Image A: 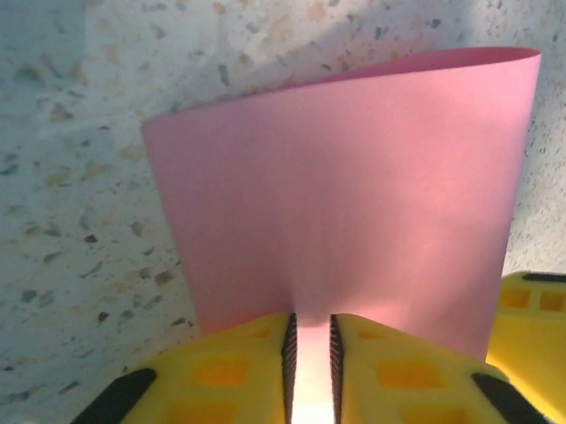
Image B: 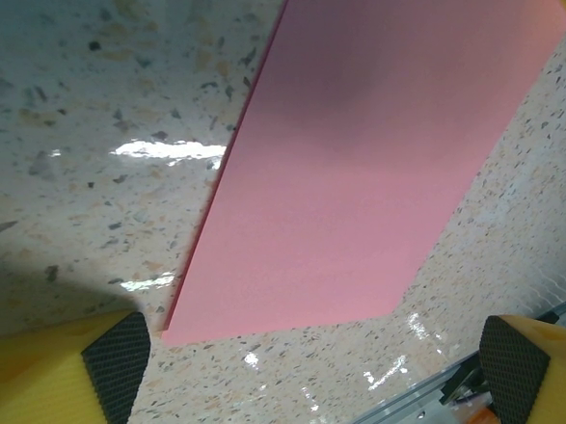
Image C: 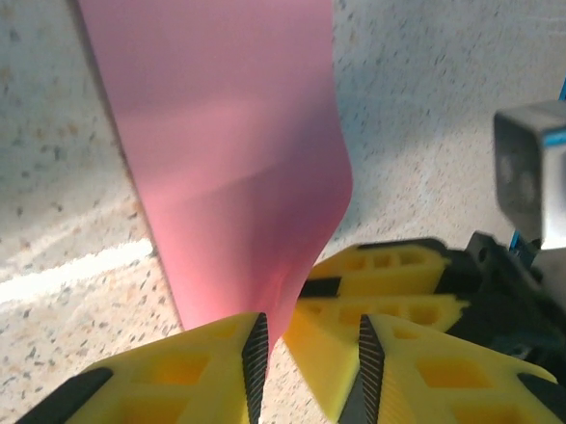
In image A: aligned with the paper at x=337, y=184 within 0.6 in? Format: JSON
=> {"estimate": false}
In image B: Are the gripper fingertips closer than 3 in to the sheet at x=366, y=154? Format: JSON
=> {"estimate": true}
